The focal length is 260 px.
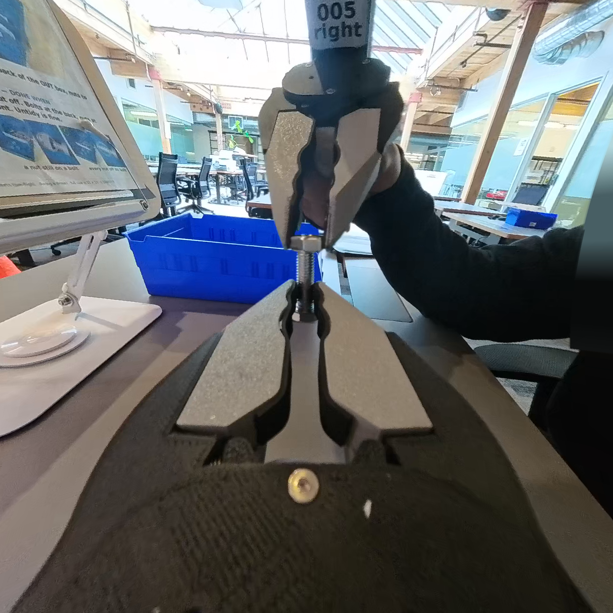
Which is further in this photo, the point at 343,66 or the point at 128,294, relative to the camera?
the point at 128,294

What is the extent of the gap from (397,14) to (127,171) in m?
6.23

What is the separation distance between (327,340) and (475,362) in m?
0.33

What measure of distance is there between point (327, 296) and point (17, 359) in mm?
347

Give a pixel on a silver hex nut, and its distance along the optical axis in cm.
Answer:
(305,244), 13.0 cm

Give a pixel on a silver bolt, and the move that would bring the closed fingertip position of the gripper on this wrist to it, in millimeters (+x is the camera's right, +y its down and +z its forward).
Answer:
(305, 268), offset (0, -4, -21)

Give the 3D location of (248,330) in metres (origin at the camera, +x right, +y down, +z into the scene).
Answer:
(-0.021, 0.009, 0.095)

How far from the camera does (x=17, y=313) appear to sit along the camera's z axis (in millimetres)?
349

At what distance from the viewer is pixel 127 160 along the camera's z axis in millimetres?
319

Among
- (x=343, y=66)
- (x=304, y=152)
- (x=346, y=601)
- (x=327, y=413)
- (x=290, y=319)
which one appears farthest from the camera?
(x=343, y=66)

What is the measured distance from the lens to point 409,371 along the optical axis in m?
0.08

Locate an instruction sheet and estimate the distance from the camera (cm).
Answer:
(49, 109), 24.3 cm

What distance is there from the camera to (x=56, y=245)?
271.1 centimetres

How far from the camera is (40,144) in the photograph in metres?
0.23

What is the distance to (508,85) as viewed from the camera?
3.33 m

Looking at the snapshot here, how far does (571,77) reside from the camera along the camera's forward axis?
3.52m

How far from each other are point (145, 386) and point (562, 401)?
1.595ft

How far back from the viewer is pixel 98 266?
0.51m

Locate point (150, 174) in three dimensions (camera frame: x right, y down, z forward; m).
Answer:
(-0.215, -0.182, 0.353)

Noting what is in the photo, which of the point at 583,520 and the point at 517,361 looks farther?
the point at 517,361
